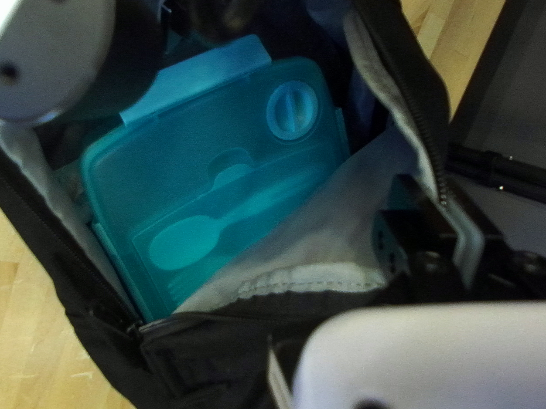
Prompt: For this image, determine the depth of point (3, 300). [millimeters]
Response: 375 mm

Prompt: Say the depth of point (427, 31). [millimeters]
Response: 490 mm

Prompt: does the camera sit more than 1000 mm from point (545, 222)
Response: no

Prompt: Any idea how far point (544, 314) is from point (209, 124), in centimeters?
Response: 24.7 cm

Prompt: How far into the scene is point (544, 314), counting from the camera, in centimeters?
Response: 8.1 cm

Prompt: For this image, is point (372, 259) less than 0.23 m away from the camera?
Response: yes

